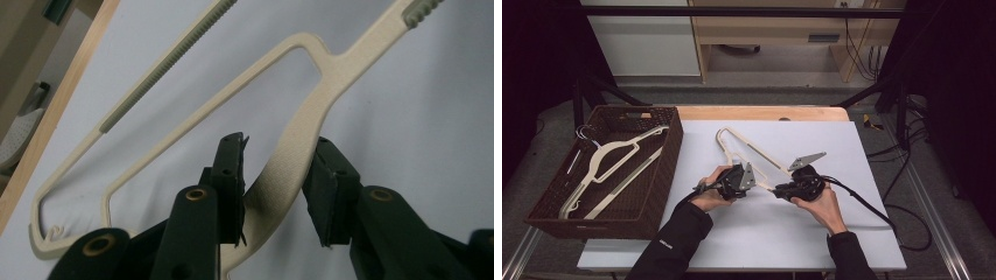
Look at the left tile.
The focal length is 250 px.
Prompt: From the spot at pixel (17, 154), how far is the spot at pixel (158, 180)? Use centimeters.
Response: About 167.4 cm.

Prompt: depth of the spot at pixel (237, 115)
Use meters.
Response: About 0.170 m.

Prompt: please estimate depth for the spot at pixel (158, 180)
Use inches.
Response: About 7.2 in.

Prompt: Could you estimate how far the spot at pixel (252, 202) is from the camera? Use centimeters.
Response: About 8.4 cm.

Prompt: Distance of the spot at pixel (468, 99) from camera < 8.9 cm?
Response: No.

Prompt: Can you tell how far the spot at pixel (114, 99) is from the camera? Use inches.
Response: About 9.5 in.

